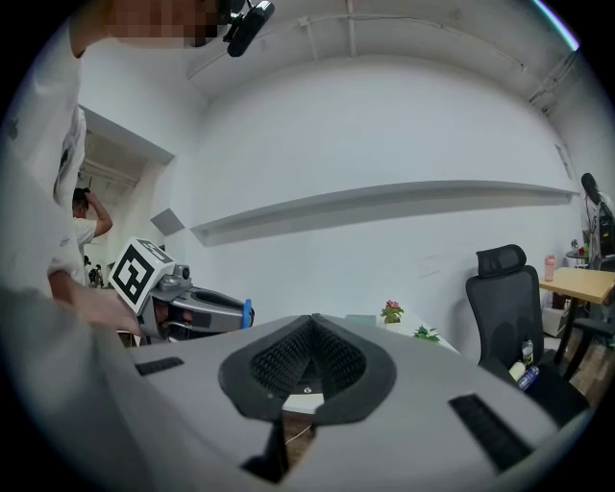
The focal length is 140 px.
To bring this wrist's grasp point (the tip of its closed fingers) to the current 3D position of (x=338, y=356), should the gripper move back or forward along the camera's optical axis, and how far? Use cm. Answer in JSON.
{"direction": "back", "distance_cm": 3.1}

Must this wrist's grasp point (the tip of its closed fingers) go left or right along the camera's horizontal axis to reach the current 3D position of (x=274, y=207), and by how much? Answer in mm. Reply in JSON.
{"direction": "left", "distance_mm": 203}

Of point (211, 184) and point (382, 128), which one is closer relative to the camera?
point (382, 128)

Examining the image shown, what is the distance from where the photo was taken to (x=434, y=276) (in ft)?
2.384

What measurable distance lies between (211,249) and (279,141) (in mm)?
954

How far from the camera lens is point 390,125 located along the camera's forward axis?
0.669m

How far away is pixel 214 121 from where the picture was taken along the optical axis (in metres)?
0.955

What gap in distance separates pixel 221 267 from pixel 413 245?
4.444ft

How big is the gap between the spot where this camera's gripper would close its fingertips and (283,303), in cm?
88.0

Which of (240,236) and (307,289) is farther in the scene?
(240,236)

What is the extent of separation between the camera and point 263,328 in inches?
3.34

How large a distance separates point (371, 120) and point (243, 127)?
904mm

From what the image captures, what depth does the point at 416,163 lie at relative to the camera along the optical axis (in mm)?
639

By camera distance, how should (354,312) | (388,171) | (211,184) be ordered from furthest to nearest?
1. (211,184)
2. (354,312)
3. (388,171)

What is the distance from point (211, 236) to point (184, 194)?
433mm

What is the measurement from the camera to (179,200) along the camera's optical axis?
0.904m

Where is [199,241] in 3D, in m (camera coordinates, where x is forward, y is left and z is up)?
(1.040, 0.920, 0.025)

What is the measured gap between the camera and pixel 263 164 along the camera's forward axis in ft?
2.649

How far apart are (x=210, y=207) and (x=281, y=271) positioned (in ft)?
2.199

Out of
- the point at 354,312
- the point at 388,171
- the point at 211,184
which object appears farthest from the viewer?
the point at 211,184

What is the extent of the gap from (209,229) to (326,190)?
3.154ft

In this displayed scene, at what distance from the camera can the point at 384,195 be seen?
81.5 cm

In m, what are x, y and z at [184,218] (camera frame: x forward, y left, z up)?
(0.933, 0.988, 0.206)

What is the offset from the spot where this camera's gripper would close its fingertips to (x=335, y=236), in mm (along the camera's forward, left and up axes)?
(753, -162, 100)

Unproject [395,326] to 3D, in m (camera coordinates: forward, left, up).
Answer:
(0.533, -0.373, -0.356)

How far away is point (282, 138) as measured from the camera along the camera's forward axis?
2.594 ft

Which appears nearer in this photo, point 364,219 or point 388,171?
point 388,171
